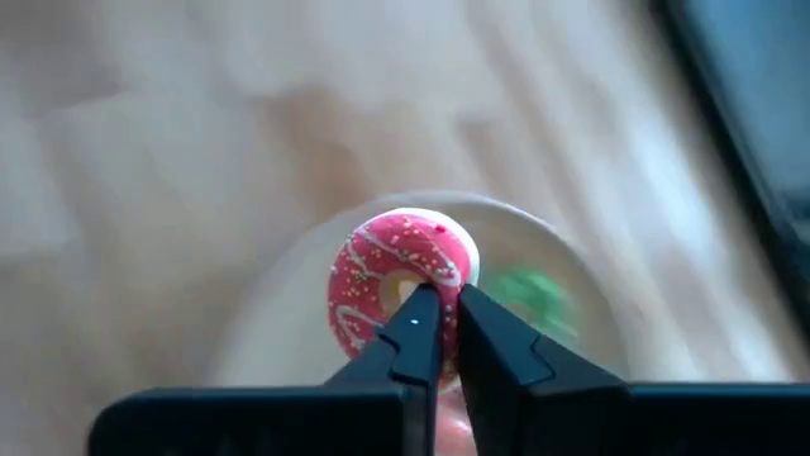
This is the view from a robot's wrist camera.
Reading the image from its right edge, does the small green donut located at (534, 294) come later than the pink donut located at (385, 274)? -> no
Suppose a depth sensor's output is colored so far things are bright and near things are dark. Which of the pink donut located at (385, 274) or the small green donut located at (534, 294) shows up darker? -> the pink donut
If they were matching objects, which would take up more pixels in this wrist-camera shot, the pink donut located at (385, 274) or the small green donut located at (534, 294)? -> the pink donut
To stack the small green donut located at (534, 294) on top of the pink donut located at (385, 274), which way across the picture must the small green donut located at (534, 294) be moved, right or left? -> left
